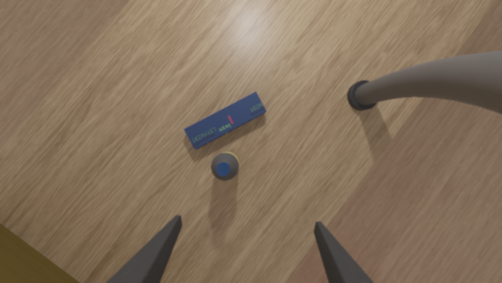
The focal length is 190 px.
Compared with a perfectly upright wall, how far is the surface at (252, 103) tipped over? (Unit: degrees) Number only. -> 90
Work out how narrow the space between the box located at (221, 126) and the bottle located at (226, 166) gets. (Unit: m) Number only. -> 0.044
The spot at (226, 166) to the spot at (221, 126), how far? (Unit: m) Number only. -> 0.153
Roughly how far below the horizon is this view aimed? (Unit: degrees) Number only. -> 87
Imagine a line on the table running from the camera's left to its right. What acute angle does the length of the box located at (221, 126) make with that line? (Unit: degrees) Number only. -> 28
